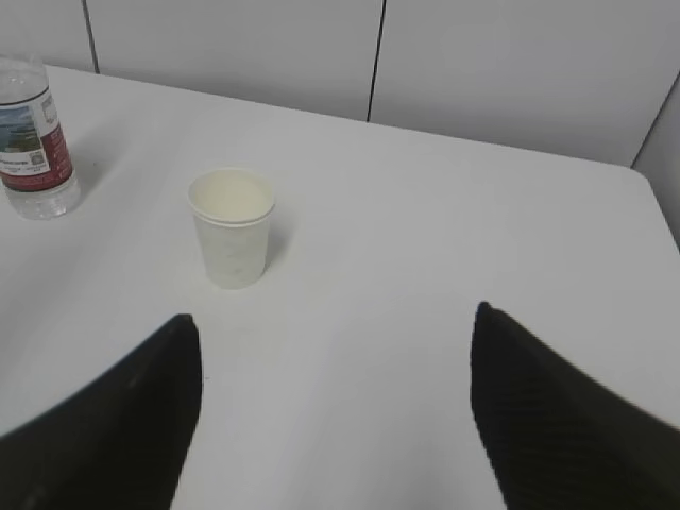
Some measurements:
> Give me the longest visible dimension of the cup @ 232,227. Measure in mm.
106 mm
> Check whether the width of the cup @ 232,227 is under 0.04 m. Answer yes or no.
No
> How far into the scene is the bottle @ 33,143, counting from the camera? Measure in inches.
18.3 in
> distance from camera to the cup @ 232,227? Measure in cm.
41.3 cm
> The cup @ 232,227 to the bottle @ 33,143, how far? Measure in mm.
206 mm
